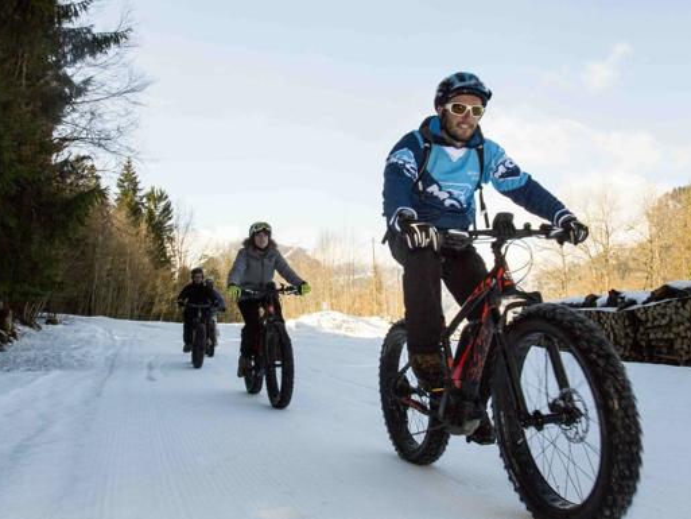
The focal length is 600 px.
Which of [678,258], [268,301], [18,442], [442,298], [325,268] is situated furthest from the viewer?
[325,268]

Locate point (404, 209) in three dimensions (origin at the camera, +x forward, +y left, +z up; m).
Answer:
(2.85, -0.28, 0.24)

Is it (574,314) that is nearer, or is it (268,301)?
(574,314)

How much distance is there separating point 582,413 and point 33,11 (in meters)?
9.73

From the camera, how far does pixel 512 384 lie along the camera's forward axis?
2.44m

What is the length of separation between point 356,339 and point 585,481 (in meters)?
16.4

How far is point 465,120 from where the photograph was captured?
126 inches

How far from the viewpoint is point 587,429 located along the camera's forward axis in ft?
6.86

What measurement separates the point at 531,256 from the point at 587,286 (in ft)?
158

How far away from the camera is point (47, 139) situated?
1127 centimetres

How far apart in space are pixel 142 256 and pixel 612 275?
135ft

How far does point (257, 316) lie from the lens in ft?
22.4

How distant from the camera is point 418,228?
266 cm

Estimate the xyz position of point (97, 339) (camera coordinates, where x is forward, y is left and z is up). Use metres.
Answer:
(18.94, 7.76, -2.49)

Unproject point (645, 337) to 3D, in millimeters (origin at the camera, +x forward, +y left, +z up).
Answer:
(8986, -4606, -1198)

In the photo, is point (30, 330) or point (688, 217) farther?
point (688, 217)

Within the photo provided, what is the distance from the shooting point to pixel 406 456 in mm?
3469

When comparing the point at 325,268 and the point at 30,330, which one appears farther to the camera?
the point at 325,268

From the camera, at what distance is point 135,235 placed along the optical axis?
2195 inches

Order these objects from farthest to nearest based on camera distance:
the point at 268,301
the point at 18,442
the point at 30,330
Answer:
the point at 30,330, the point at 268,301, the point at 18,442

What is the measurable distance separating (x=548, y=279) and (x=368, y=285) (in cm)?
2355

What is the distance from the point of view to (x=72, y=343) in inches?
682

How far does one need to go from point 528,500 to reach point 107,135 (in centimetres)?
1831
